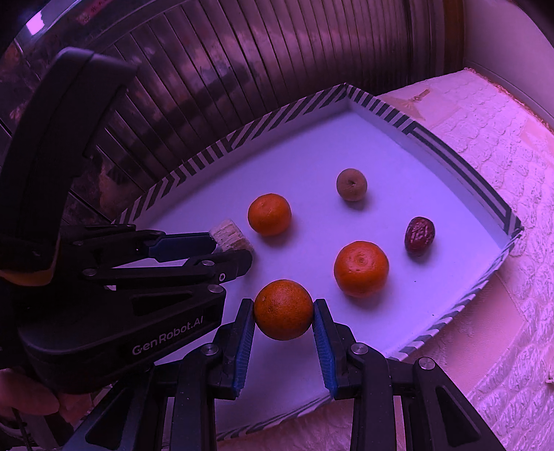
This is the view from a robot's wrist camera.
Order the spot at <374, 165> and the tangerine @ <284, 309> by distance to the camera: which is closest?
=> The tangerine @ <284, 309>.
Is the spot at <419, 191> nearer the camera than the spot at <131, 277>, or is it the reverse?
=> The spot at <131, 277>.
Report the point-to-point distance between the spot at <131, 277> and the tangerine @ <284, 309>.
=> About 7.0 centimetres.
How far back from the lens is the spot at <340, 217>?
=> About 16.7 centimetres.
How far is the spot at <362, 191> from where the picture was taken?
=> About 15.5 centimetres.
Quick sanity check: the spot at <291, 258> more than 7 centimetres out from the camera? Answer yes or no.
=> Yes.
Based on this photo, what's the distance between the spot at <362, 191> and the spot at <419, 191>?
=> About 5.5 centimetres.
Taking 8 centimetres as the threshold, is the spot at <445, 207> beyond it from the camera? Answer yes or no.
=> Yes.
